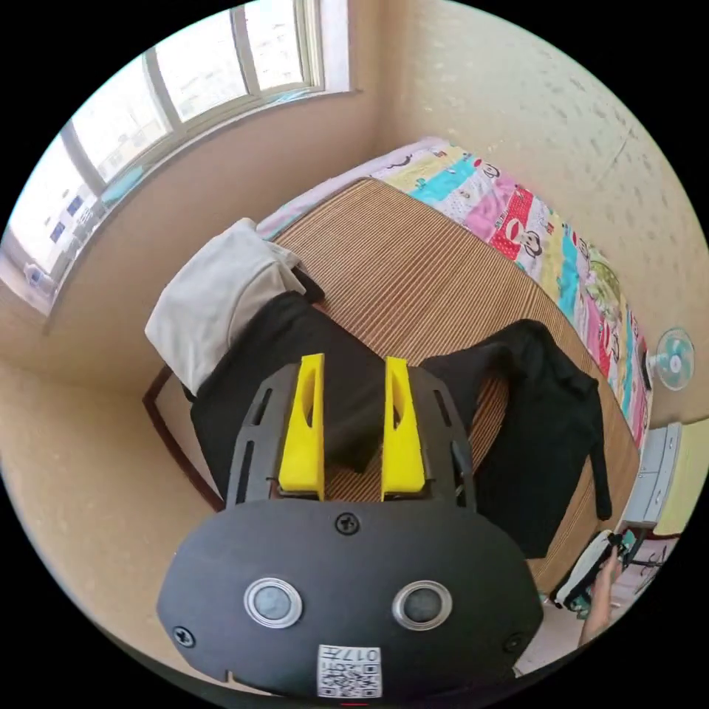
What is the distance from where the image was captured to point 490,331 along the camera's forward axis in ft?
1.793

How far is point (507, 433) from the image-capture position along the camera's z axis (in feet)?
1.526
